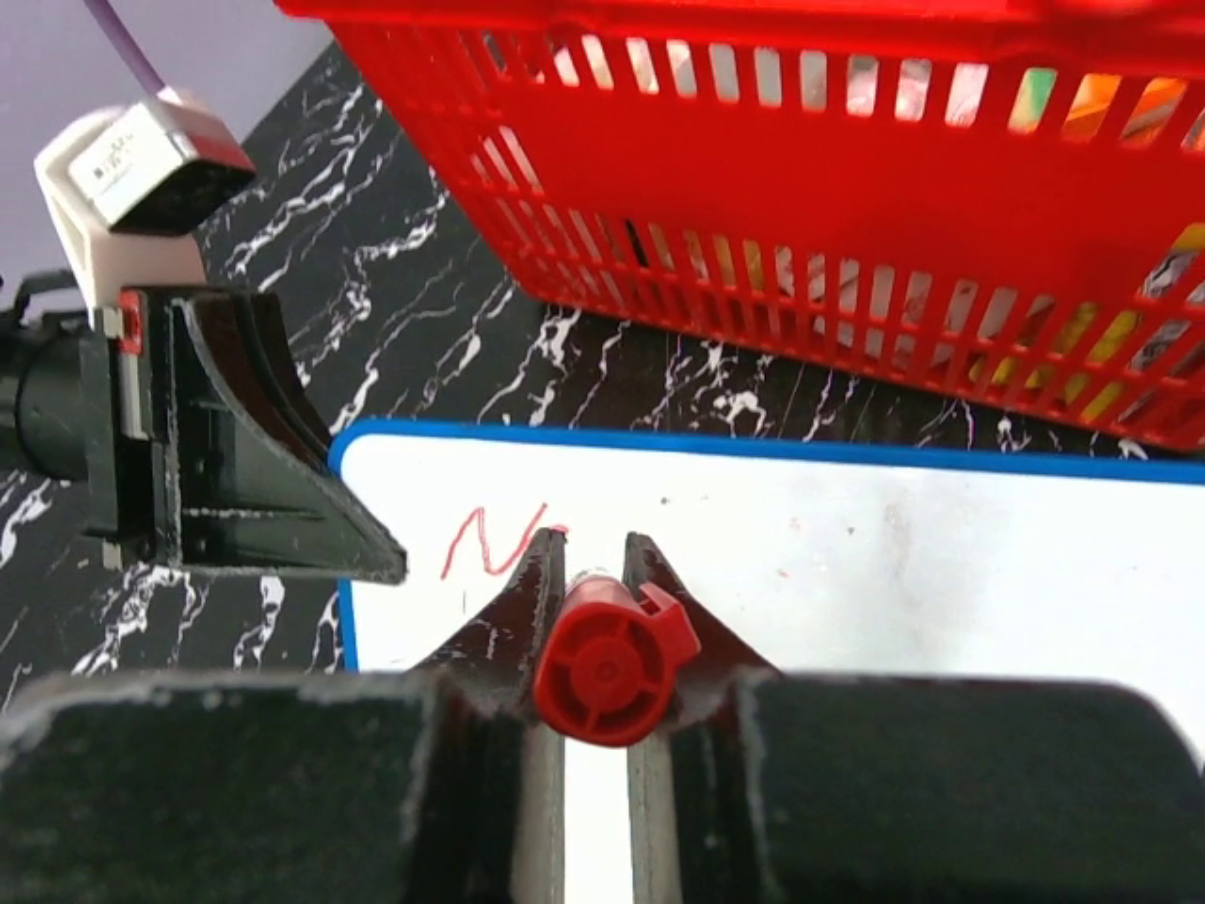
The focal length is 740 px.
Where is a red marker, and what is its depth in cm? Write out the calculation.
Pixel: (616, 650)
Edges: (551, 635), (673, 687)
Apparent size = √((673 - 551)² + (687 - 635)²) = 133 px
Physical size ≈ 1.4 cm
Distance from the camera = focal length · physical size / apparent size = 740 · 1.4 / 133 = 7.8 cm
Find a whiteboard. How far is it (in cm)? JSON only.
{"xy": [876, 560], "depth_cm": 23.2}
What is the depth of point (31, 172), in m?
0.56
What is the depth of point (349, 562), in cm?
27.5
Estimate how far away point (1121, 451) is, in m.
0.36
